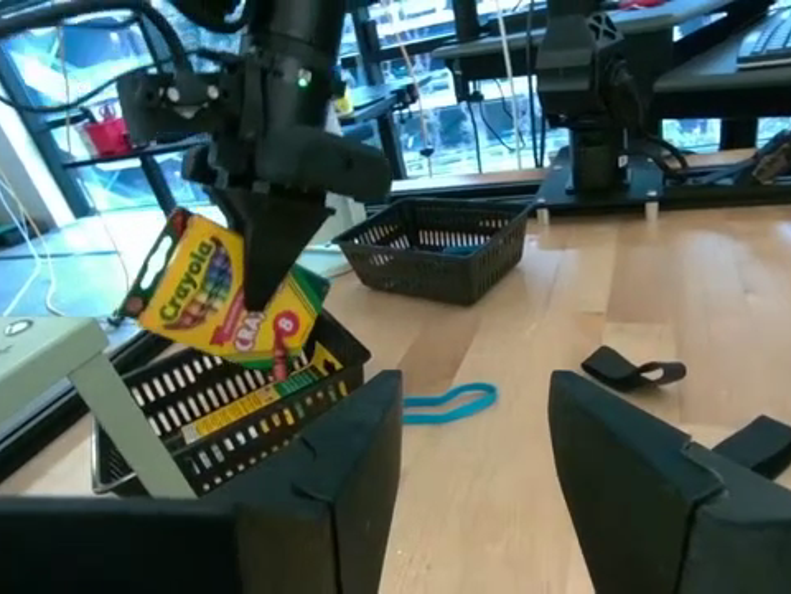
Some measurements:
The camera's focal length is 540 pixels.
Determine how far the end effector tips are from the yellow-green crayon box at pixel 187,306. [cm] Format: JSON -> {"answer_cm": 24.6}
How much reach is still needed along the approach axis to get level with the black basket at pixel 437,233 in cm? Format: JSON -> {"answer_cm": 44.1}
